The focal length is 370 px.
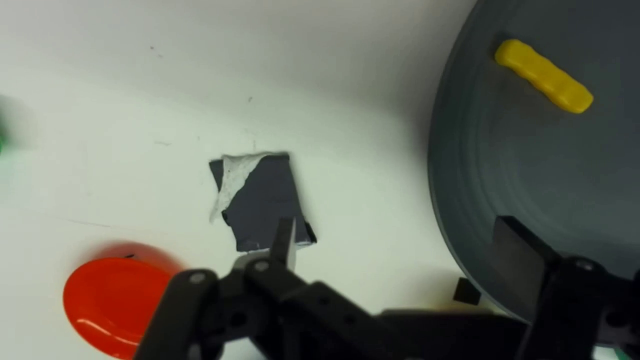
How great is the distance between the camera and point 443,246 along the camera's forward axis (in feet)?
0.790

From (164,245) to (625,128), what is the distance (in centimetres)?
28.9

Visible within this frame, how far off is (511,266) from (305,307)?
0.310ft

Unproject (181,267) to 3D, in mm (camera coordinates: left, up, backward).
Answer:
(99, -62, -259)

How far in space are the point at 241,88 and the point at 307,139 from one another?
0.156ft

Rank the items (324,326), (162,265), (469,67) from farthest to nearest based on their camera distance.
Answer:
(162,265) → (469,67) → (324,326)

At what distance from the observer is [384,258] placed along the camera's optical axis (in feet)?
0.811

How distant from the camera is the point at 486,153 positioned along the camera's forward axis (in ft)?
0.691

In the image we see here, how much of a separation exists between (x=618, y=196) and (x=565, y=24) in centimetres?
10.9

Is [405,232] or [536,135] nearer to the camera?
[536,135]

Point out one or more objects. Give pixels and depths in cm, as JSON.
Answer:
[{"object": "dark grey plate", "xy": [540, 165], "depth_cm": 21.3}, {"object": "red plate", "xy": [112, 299], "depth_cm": 26.5}]

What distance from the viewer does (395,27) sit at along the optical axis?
0.192m

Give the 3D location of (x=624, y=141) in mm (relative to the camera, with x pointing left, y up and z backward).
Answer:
(-169, 22, -205)

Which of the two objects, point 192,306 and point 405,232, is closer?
point 192,306

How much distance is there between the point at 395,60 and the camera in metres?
0.198

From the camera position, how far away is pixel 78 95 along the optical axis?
0.707 ft

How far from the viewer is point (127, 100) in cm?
21.5

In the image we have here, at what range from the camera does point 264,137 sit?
0.219 metres
